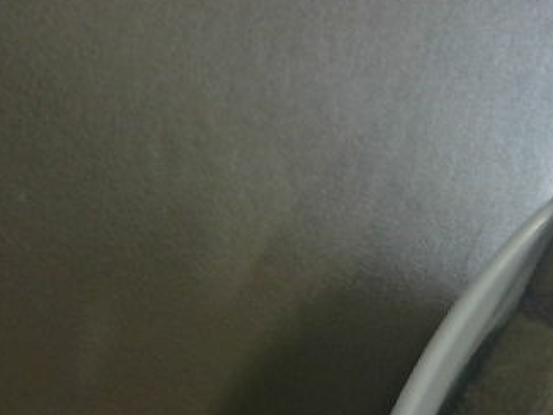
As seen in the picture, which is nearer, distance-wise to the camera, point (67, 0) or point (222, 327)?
point (67, 0)

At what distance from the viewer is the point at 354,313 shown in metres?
0.183

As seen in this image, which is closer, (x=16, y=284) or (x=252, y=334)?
(x=16, y=284)

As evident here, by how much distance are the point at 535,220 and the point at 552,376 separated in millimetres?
32

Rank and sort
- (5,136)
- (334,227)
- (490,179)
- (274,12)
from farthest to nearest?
(490,179)
(334,227)
(274,12)
(5,136)

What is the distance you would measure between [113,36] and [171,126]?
0.062 ft

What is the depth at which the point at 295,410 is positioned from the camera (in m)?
0.176

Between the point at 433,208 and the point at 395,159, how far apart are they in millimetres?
20

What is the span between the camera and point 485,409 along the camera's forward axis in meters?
0.163

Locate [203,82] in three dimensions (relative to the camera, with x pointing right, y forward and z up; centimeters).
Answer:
(-1.3, 14.4, 2.3)

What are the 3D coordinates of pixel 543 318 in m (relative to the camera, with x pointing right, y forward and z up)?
(0.055, 0.161, -0.023)

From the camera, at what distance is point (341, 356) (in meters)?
0.182

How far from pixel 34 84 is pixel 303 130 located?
2.24 inches

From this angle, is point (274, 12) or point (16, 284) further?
point (274, 12)

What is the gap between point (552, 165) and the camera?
0.226m

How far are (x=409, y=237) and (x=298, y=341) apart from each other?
0.128ft

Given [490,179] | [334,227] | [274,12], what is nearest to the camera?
[274,12]

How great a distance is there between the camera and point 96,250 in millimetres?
137

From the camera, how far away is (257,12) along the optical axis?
0.149m

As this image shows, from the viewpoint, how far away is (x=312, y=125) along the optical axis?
6.40 inches

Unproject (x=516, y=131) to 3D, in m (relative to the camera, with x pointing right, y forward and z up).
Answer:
(0.066, 0.212, 0.021)

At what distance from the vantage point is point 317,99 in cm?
16.2
